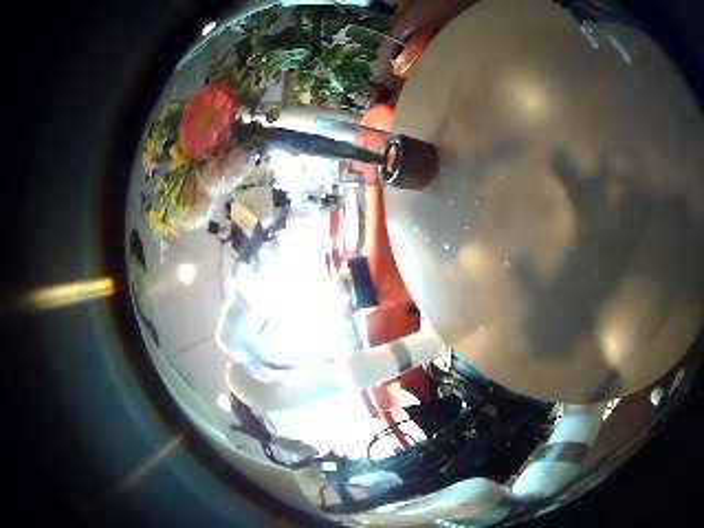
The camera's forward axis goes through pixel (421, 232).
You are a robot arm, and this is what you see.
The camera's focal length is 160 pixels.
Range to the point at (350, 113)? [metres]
about 2.291 metres

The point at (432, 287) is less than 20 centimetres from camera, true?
no

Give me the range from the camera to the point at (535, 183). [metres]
about 0.187 metres

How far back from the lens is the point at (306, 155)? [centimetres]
about 21.0 centimetres

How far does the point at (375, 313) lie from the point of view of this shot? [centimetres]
about 129.6 centimetres

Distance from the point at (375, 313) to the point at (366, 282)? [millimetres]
about 426 millimetres

